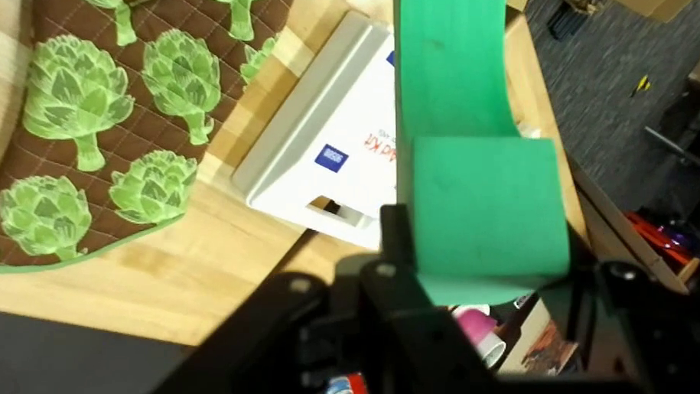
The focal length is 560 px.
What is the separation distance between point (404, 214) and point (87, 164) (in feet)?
1.205

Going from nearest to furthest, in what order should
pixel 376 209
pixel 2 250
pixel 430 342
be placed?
pixel 430 342 < pixel 2 250 < pixel 376 209

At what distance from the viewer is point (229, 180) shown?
0.570 meters

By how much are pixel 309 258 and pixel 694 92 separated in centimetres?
323.3

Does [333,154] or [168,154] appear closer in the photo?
[168,154]

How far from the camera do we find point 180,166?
0.501 meters

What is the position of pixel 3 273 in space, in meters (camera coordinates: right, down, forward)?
(-0.260, 0.057, 0.435)

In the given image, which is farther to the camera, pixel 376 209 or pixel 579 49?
pixel 579 49

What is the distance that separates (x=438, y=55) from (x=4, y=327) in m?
1.660

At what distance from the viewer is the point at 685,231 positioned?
336.9cm

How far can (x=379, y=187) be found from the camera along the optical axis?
0.639m

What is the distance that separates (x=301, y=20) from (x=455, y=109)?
38.3 centimetres

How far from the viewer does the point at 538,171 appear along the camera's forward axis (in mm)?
147

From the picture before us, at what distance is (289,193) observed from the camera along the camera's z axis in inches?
22.10

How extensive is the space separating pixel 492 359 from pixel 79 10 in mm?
939

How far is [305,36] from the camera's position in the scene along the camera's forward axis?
20.91 inches

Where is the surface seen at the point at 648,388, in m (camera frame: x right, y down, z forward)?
(0.044, 0.028, 0.082)

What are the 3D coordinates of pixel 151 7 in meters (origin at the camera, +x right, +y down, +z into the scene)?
(-0.142, -0.137, 0.406)

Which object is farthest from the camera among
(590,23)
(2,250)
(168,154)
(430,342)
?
(590,23)

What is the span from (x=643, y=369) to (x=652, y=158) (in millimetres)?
3609

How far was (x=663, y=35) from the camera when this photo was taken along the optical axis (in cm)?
247.5

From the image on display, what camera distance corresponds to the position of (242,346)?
0.325 feet

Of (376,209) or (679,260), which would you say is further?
(679,260)
